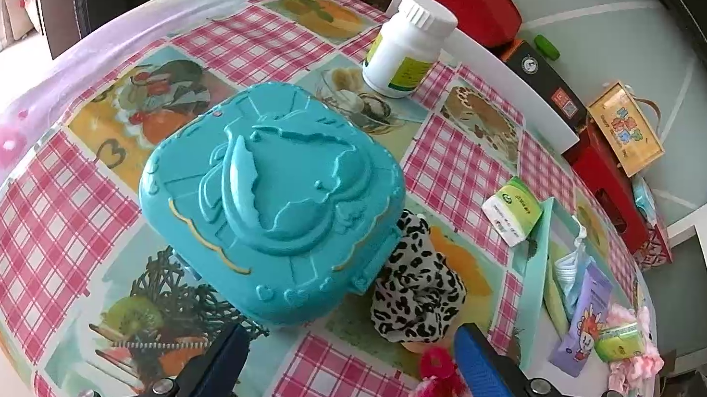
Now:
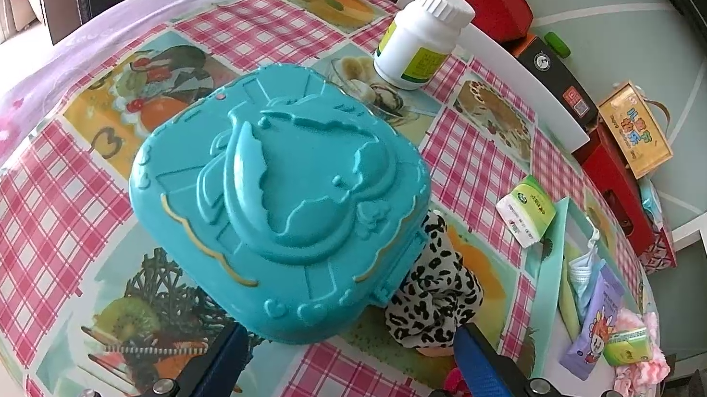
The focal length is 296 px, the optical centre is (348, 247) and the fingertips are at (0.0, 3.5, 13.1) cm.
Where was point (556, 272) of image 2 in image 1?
[541, 271]
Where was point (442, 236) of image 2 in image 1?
[423, 237]
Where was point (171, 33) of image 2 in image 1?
[169, 48]
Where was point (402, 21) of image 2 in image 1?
[387, 33]
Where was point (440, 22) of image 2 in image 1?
[423, 32]
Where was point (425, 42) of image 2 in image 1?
[409, 52]
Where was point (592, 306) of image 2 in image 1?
[579, 303]
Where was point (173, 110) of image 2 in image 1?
[173, 123]
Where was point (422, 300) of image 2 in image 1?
[403, 296]
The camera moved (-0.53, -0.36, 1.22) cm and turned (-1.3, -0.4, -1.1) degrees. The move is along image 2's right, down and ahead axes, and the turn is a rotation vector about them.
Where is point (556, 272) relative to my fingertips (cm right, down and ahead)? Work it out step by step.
Match in image 1: (541, 271)
Lens distortion: too large to triangulate
Estimated depth ≈ 19.2 cm
Right of the camera ≈ 16.5 cm
Down from the camera ≈ 2.0 cm
From the fingertips = (right, down, depth) - fingertips = (16.5, 2.0, 19.2) - (0.0, 3.5, 13.1) = (16.5, -1.5, 6.1) cm
Would the fingertips close on that exact spot? no
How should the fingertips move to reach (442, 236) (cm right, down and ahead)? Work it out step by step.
Match in image 1: (423, 237)
Lens distortion: too large to triangulate
Estimated depth ≈ 13.5 cm
Right of the camera ≈ 4.5 cm
Down from the camera ≈ -0.5 cm
From the fingertips = (right, down, depth) - fingertips = (4.5, -0.5, 13.5) - (0.0, 3.5, 13.1) = (4.5, -4.0, 0.4) cm
Would the fingertips close on that exact spot? no
